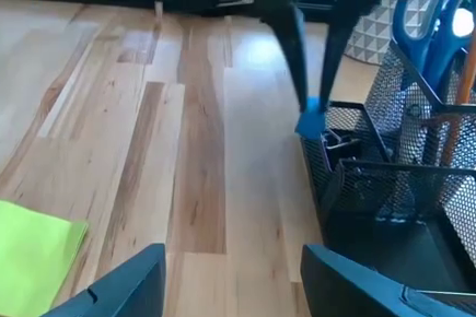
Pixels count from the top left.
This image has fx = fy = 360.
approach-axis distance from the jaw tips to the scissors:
188 mm.
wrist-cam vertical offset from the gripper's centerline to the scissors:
Up: 66 mm.
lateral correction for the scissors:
Right: 156 mm.
